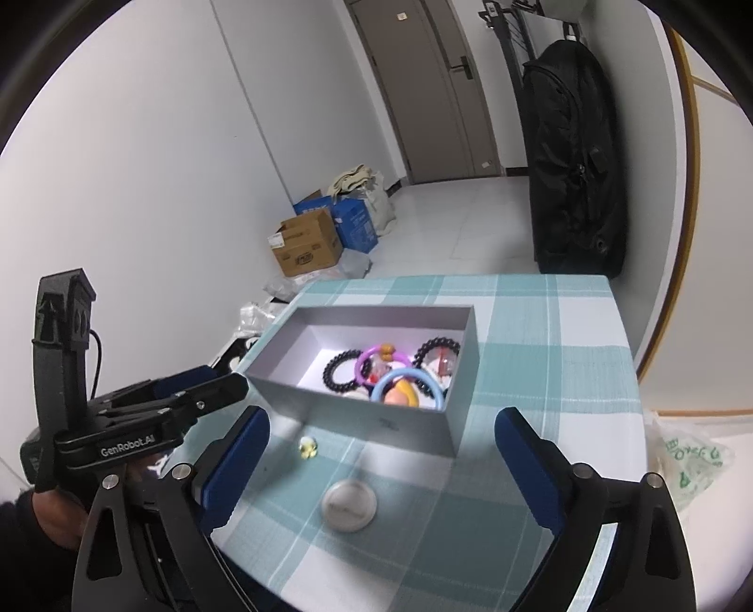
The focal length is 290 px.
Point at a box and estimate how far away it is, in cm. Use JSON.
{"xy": [286, 370], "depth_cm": 28.2}
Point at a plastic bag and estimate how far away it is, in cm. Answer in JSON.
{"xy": [354, 264], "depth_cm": 127.1}
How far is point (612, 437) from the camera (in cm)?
14.8
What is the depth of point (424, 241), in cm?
144.7
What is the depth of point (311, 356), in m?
0.315
